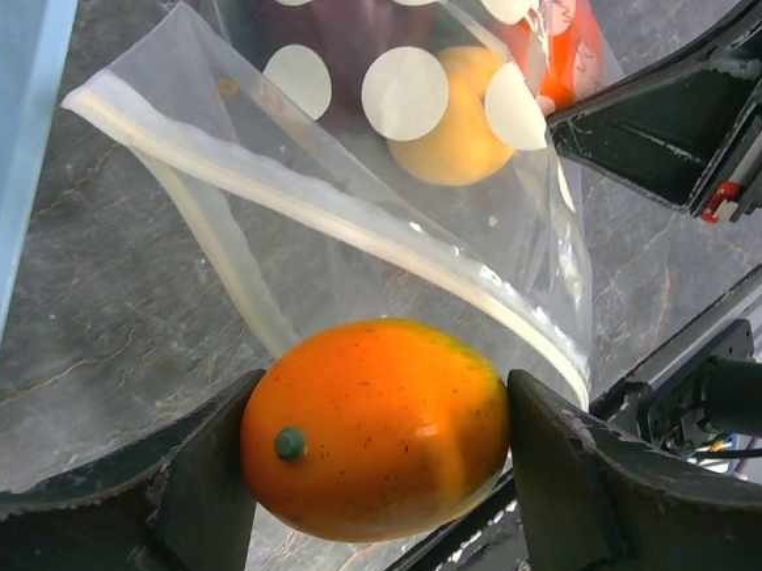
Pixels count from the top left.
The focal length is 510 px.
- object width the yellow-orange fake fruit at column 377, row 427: 6.1 cm
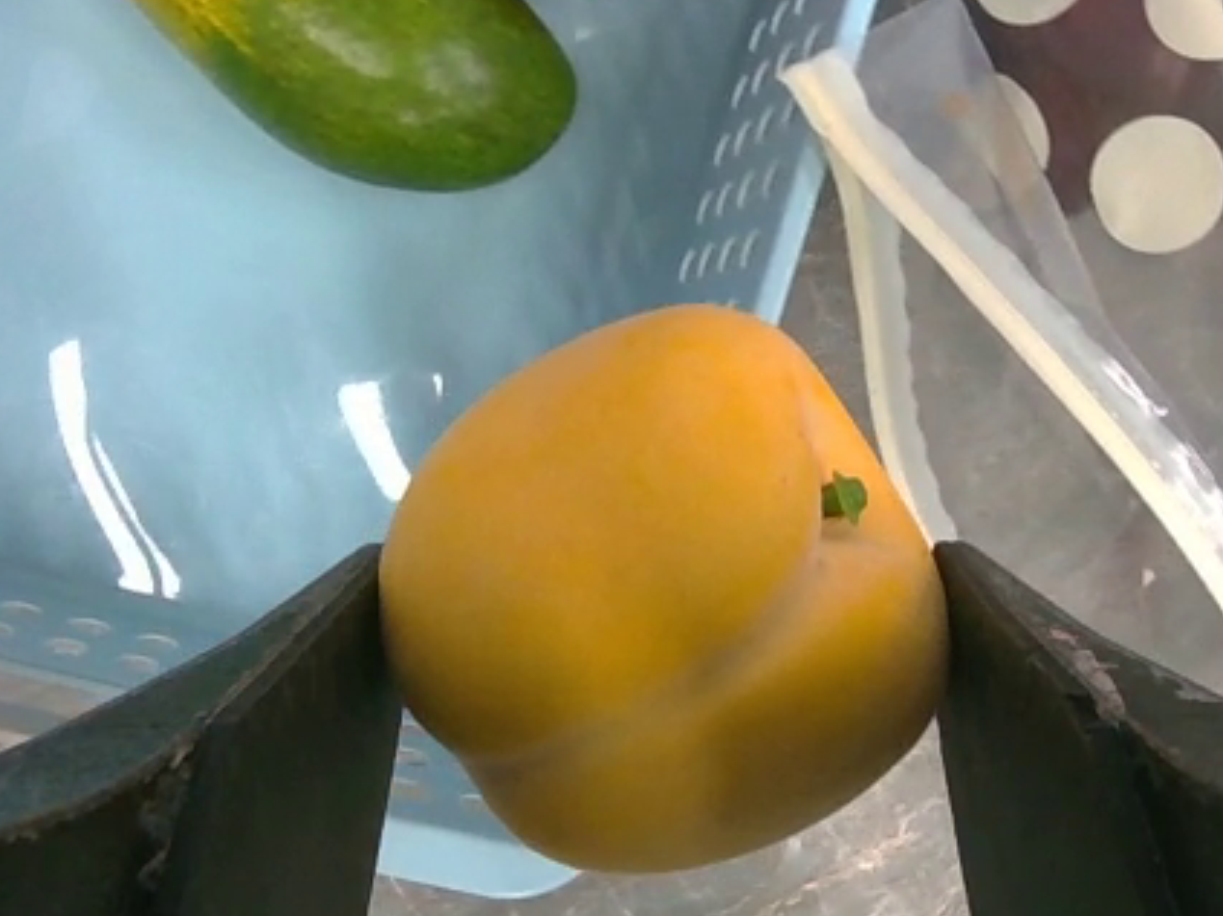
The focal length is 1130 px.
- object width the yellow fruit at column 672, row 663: 5.5 cm
